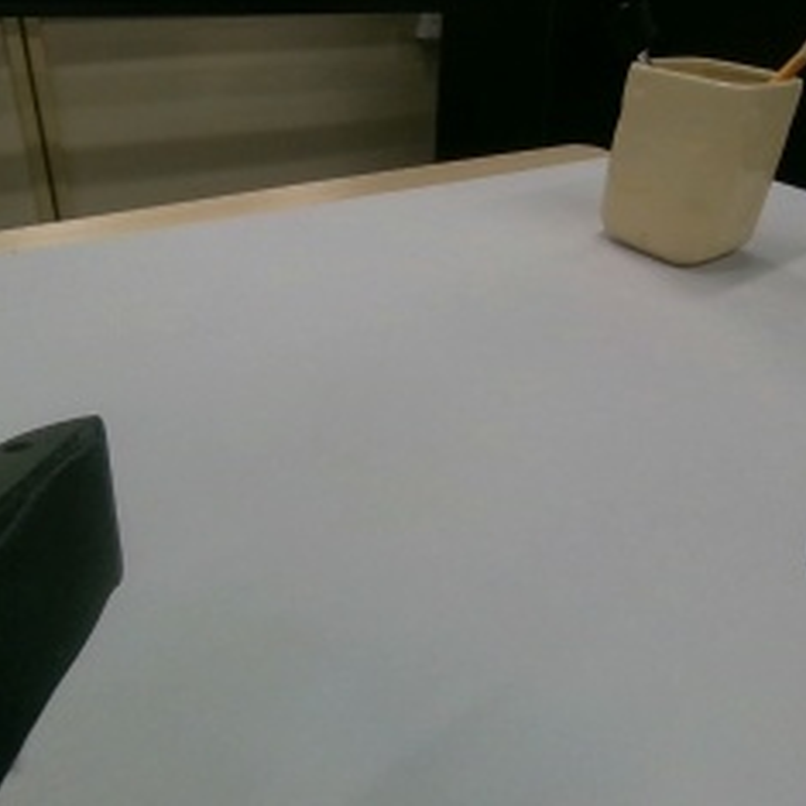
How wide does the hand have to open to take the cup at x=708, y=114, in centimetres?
About 10.2 centimetres

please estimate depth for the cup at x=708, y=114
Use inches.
About 16.6 inches

